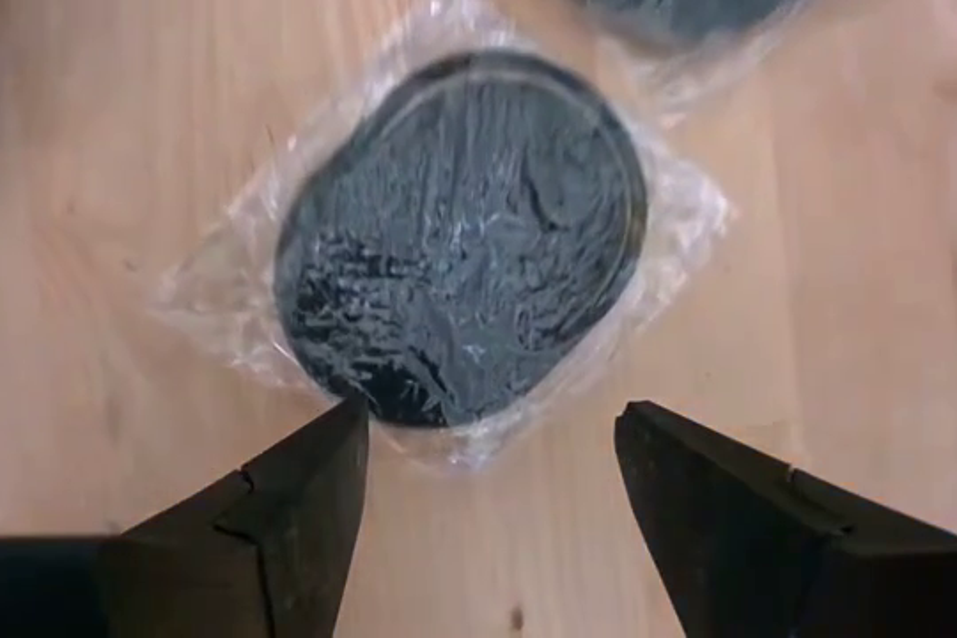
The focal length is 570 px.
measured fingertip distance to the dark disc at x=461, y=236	0.05 meters
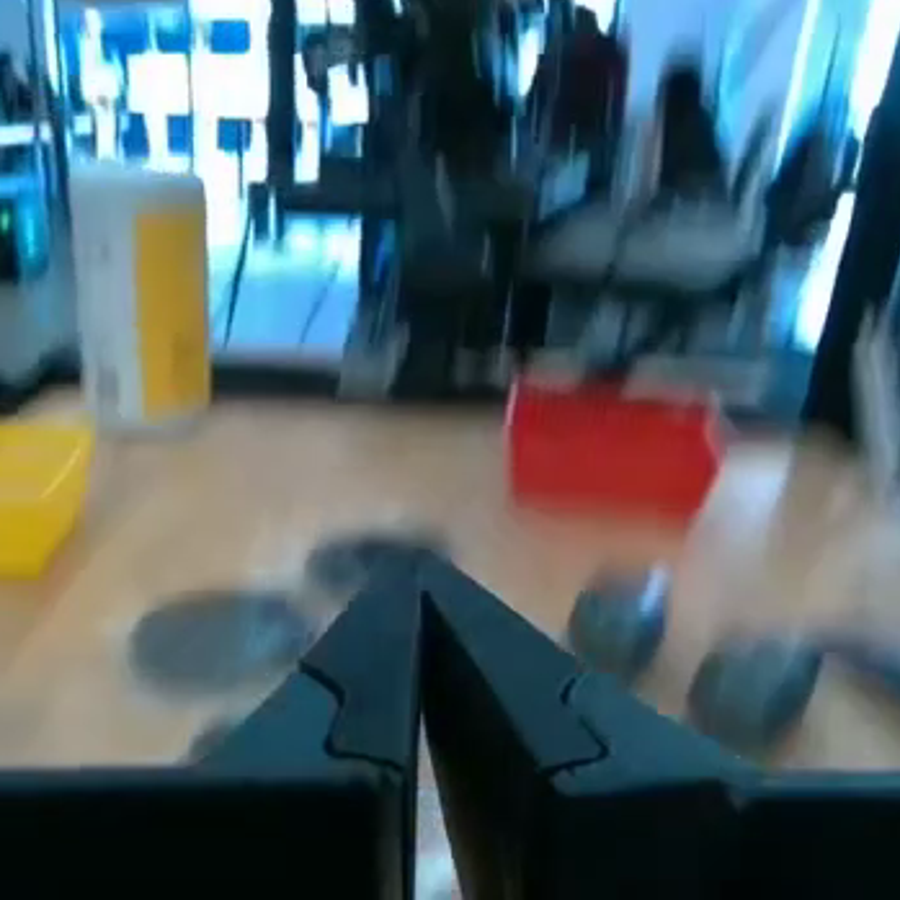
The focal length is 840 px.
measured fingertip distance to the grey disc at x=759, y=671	0.33 meters
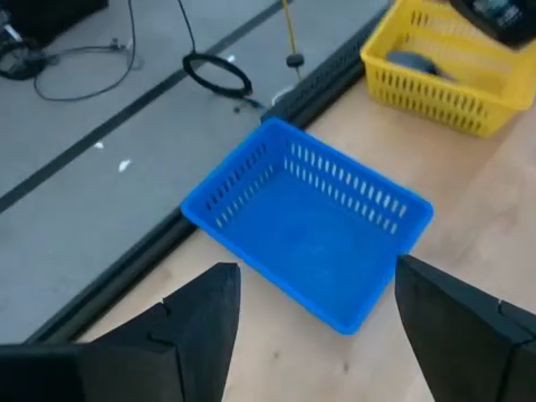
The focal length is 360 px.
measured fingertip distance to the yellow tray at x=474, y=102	0.28 meters
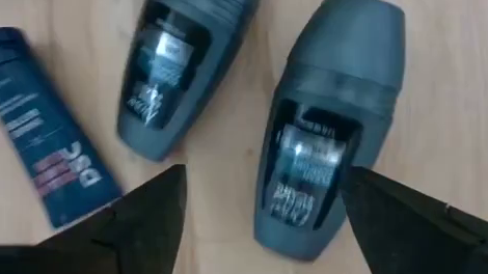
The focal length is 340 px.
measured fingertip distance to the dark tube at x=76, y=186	0.11 meters
